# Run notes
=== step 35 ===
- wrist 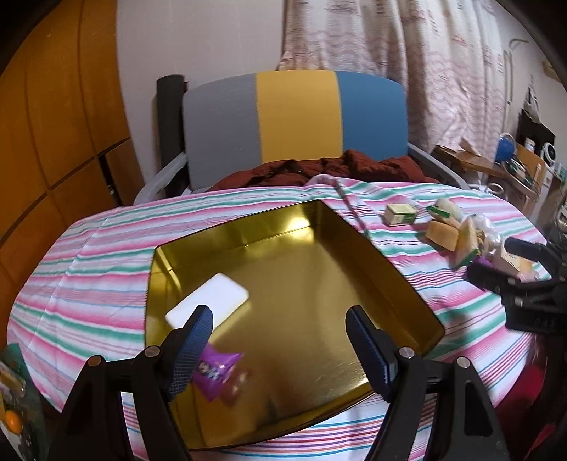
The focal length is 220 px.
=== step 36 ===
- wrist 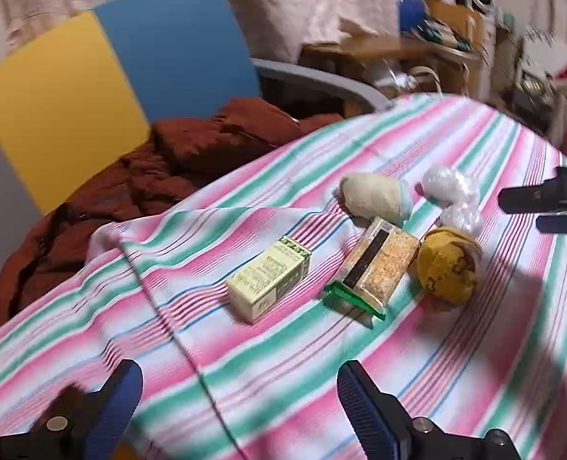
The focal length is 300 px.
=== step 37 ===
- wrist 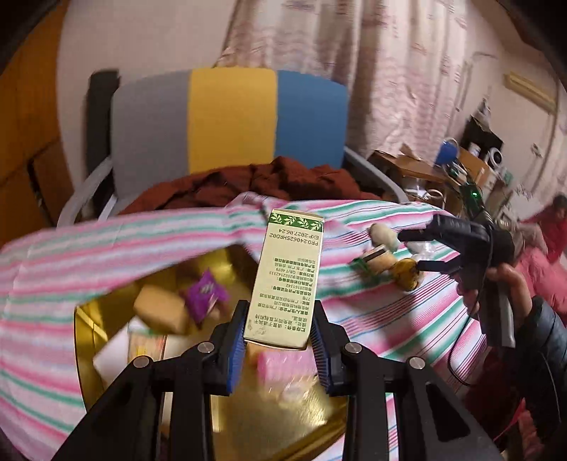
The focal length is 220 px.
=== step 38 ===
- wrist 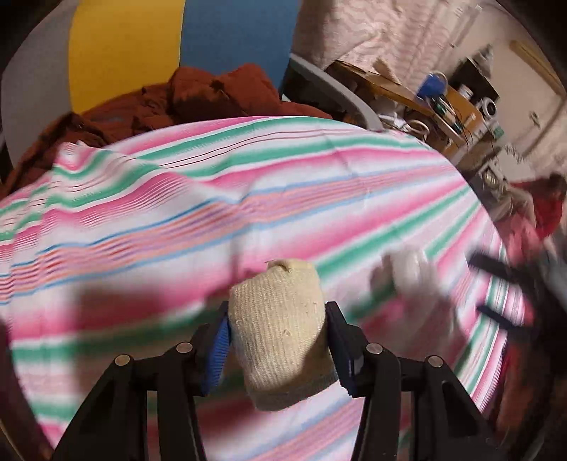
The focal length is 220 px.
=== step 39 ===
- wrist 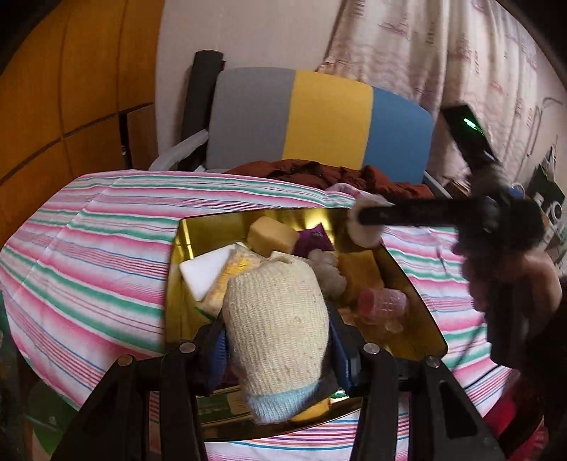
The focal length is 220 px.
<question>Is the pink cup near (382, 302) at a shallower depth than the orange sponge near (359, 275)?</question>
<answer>Yes</answer>
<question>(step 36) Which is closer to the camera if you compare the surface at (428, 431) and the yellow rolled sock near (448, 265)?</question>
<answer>The surface at (428, 431)</answer>
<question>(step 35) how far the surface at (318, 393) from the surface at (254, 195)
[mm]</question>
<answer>Roughly 418 millimeters</answer>
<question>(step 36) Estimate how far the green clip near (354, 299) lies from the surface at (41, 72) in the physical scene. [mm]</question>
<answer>Roughly 855 millimeters</answer>
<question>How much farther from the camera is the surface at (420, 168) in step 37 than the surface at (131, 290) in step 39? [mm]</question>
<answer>770 millimeters</answer>
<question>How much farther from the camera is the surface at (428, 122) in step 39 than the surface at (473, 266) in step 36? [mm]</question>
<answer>603 millimeters</answer>
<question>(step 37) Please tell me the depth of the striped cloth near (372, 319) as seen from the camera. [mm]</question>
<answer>Roughly 307 millimeters</answer>
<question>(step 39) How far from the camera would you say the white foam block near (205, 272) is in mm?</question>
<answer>Roughly 257 millimeters</answer>
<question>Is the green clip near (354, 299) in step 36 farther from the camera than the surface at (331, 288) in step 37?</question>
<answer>No</answer>
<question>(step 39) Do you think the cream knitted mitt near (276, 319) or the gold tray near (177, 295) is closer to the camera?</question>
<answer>The cream knitted mitt</answer>
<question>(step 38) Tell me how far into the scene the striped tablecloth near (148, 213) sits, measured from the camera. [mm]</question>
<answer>Roughly 153 millimeters</answer>
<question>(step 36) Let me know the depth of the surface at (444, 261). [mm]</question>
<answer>Roughly 217 millimeters</answer>
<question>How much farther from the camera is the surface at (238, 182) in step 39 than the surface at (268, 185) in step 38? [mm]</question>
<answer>296 millimeters</answer>
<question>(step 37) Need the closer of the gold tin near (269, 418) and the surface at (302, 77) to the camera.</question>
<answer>The gold tin near (269, 418)</answer>
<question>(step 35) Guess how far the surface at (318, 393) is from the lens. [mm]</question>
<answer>Roughly 179 millimeters</answer>
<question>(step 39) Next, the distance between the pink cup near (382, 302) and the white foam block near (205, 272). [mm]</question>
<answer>Roughly 212 millimeters</answer>
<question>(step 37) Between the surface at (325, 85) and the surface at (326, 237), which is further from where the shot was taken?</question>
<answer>The surface at (325, 85)</answer>
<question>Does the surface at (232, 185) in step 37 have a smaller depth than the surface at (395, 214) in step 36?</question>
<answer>No</answer>
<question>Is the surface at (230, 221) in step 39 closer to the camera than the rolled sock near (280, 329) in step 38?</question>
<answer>No</answer>
